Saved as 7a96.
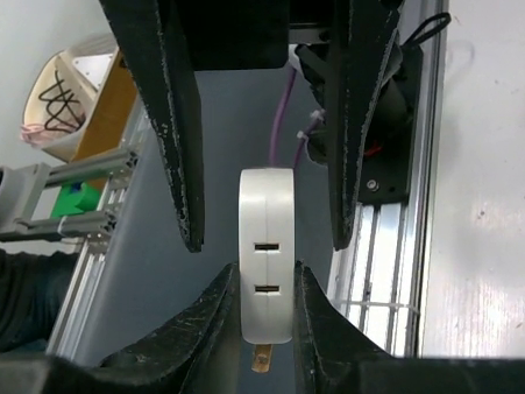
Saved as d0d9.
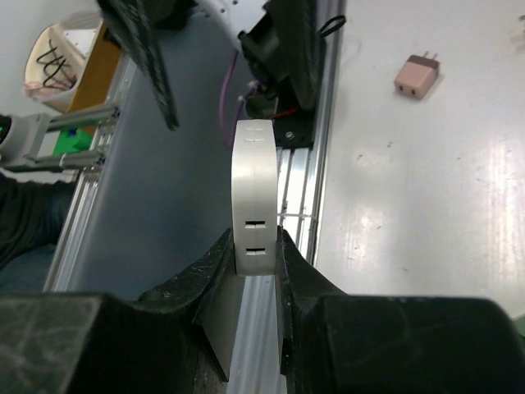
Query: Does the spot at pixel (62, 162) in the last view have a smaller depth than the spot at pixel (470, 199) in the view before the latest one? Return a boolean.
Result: false
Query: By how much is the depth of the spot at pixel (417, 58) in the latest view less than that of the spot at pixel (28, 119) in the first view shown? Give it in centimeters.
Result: 88.8
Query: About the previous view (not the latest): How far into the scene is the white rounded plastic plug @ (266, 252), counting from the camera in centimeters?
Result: 13.7
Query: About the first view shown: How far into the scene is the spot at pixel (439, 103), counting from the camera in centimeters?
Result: 48.8
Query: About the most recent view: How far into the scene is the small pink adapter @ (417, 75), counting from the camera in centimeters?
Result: 41.9
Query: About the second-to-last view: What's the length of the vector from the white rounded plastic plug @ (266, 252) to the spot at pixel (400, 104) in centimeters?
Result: 38.6
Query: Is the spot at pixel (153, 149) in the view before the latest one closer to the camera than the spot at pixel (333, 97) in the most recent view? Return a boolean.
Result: false
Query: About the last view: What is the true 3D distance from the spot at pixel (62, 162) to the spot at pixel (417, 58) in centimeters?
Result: 77.2
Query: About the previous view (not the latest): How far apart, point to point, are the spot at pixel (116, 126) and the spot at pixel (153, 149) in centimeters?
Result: 41.9
